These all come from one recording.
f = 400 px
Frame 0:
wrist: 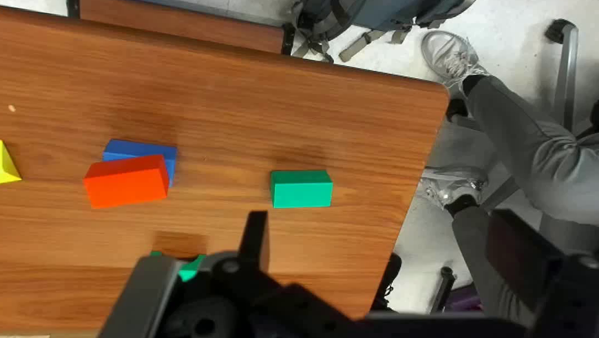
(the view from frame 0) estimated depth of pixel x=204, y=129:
38.6 cm
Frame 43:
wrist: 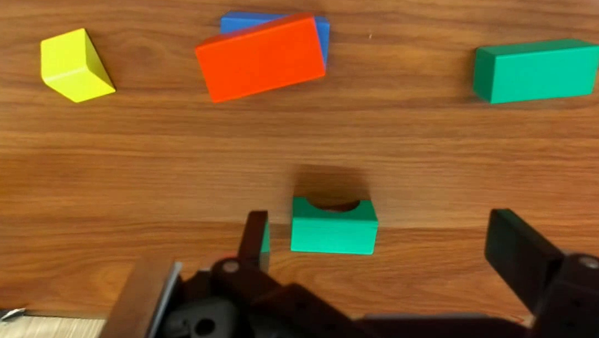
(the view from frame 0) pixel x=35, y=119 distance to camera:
35.9 cm
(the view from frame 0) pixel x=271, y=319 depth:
8.8 cm
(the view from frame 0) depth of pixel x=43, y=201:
39.4 cm
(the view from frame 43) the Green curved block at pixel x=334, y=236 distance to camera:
27.8 cm
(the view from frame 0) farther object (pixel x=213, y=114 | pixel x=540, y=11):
Pixel x=540, y=11
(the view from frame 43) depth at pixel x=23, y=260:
33.1 cm
